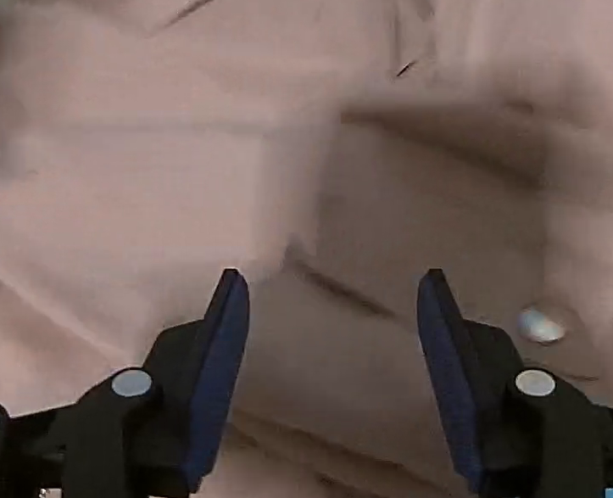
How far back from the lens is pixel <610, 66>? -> 12.5 centimeters
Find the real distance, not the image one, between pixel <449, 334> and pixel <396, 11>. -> 14.7 centimeters
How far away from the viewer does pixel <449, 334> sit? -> 9.4 centimeters
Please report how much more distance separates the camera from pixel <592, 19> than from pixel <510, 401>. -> 5.3 centimeters
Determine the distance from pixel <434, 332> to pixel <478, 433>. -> 3.1 centimeters
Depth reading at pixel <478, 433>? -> 7.3 centimeters
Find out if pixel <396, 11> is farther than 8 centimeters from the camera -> yes
